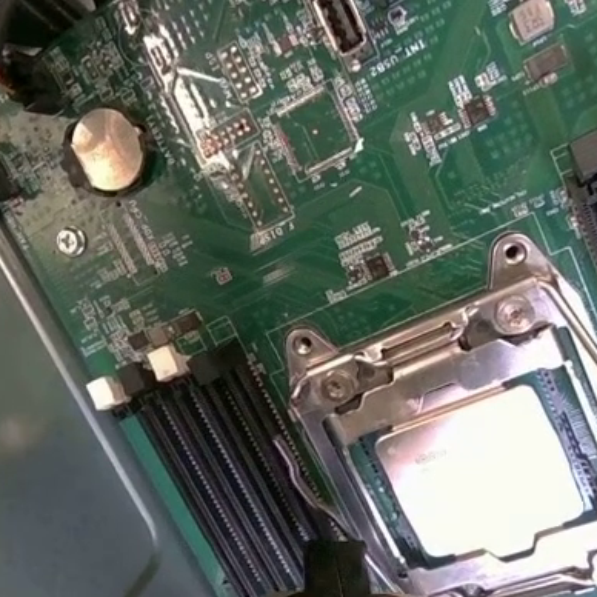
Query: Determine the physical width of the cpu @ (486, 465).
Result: Approx. 42 mm.
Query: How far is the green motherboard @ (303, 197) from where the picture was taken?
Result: Approx. 149 mm.
